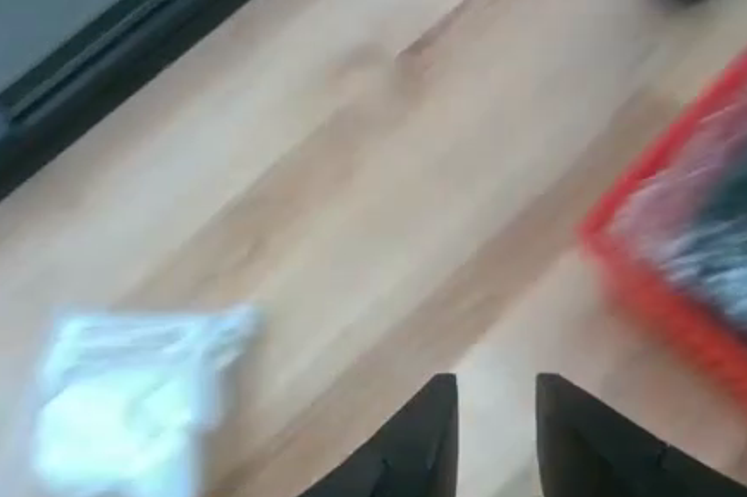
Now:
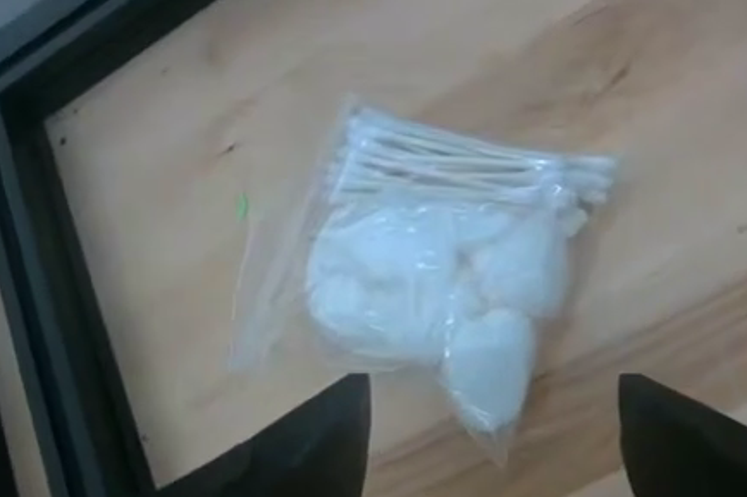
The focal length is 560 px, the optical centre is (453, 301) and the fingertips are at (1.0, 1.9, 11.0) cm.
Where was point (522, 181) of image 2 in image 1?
[176, 340]
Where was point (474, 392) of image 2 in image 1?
[155, 495]
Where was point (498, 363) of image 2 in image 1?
[170, 471]
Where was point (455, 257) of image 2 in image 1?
[130, 404]
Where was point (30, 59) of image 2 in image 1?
out of view
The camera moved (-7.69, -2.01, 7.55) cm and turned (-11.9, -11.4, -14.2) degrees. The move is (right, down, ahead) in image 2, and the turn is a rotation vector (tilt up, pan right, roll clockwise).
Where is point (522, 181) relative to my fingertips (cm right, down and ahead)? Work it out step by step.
In image 1: (176, 340)
Lens distortion: small
Corrected for the turn = (176, 340) rotated by (11.9, 11.4, 14.2) degrees = (312, 173)
Shift in x = 312 - 522 = -210 px
Pixels from centre = 312 - 453 = -141 px
Depth = (focal length × move right - pixels from centre × move ahead) / shift = (560 × (-7.69) - (-141) × 7.55) / (-210) = (-4306.4 - (-1064.55)) / (-210) = -3241.85 / (-210) = 15.4 cm
Right of the camera = (x - centre x) × depth / focal length = (522 - 453) × 15.4 / 560 = 1.9 cm
Down from the camera = (y - centre y) × depth / focal length = (181 - 301) × 15.4 / 560 = -3.3 cm
From the fingertips = (right, down, depth) - fingertips = (1.9, -3.3, 15.4) - (1.0, 1.9, 11.0) = (0.9, -5.2, 4.4) cm
Would closing now pinch that exact spot? no
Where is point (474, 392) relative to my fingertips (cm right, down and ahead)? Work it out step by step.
In image 1: (155, 495)
Lens distortion: small
Corrected for the turn = (155, 495) rotated by (11.9, 11.4, 14.2) degrees = (273, 306)
Shift in x = 273 - 474 = -201 px
Pixels from centre = 273 - 453 = -180 px
Depth = (focal length × move right - pixels from centre × move ahead) / shift = (560 × (-7.69) - (-180) × 7.55) / (-201) = (-4306.4 - (-1359)) / (-201) = -2947.4 / (-201) = 14.7 cm
Right of the camera = (x - centre x) × depth / focal length = (474 - 453) × 14.7 / 560 = 0.6 cm
Down from the camera = (y - centre y) × depth / focal length = (392 - 301) × 14.7 / 560 = 2.4 cm
From the fingertips = (right, down, depth) - fingertips = (0.6, 2.4, 14.7) - (1.0, 1.9, 11.0) = (-0.4, 0.5, 3.7) cm
Would closing now pinch that exact spot? no
